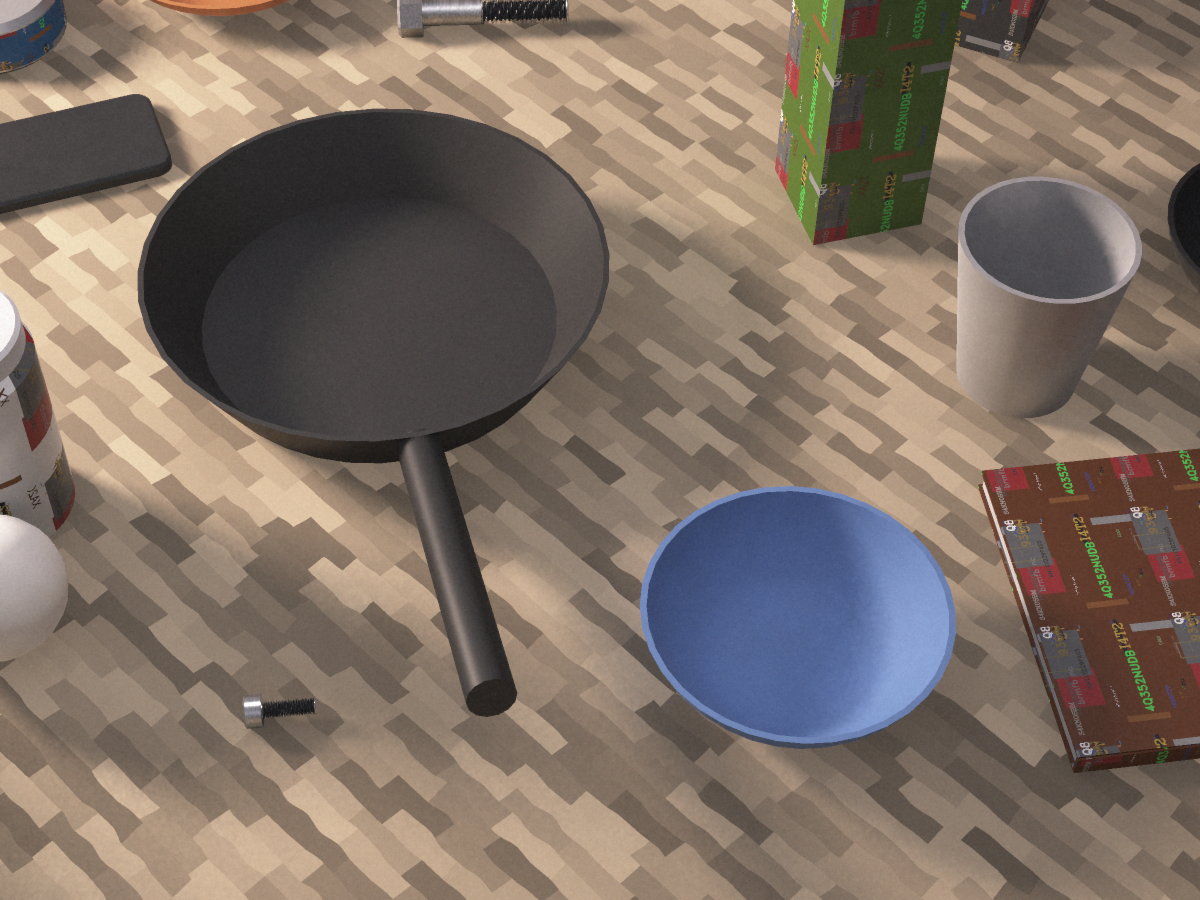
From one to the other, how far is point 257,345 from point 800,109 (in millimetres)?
314

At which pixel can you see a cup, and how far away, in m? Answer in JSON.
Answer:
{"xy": [1045, 259], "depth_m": 1.050}

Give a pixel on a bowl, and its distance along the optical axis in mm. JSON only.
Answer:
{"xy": [797, 616], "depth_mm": 961}

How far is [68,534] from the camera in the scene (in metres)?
0.990

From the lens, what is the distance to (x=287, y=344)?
1.068 metres

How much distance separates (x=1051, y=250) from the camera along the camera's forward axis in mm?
1045

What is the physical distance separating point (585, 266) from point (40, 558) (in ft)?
1.055

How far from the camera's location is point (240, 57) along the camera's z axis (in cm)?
122.3

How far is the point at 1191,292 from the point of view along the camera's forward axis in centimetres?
110.8

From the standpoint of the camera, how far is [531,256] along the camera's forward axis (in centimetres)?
111.2

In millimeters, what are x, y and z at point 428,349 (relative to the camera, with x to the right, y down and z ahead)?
(-89, -52, 1067)

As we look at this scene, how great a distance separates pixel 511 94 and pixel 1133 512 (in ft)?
1.457

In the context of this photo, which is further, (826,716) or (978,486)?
(978,486)

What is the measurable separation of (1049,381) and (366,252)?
368 millimetres

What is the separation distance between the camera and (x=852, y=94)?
41.27 inches

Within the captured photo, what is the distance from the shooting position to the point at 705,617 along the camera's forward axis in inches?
37.52

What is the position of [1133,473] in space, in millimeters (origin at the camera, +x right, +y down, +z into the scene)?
(262, 12, 1010)

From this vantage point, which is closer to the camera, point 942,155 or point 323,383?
point 323,383
